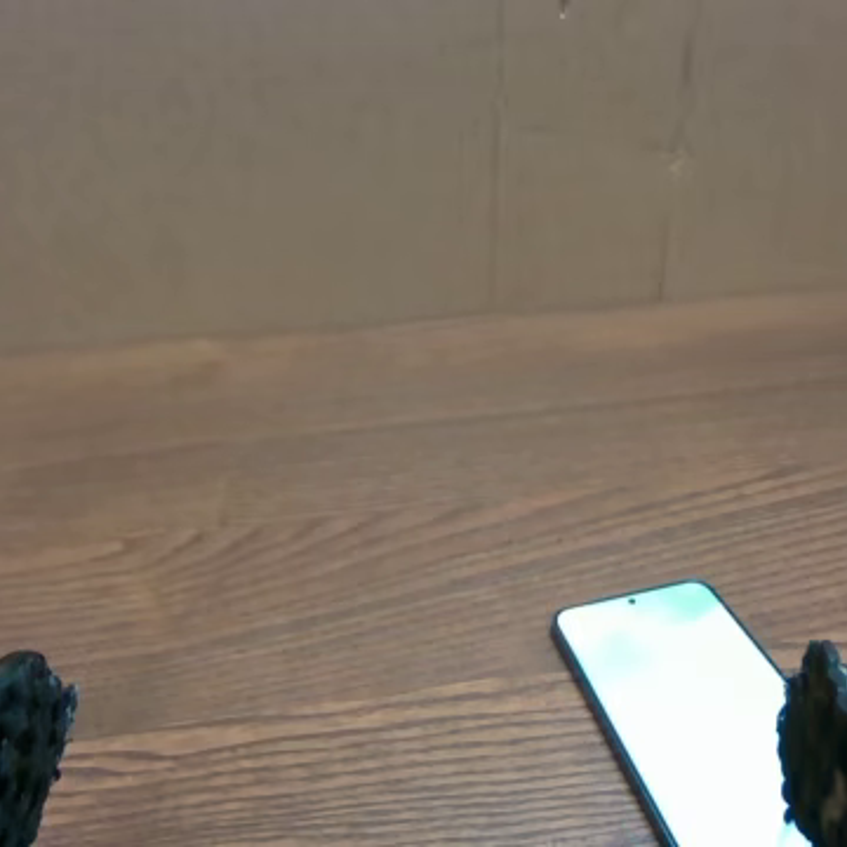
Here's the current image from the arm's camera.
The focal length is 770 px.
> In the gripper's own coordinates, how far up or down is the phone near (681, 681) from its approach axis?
Down 0.146 metres.
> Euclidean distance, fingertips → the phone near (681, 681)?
0.230 metres.
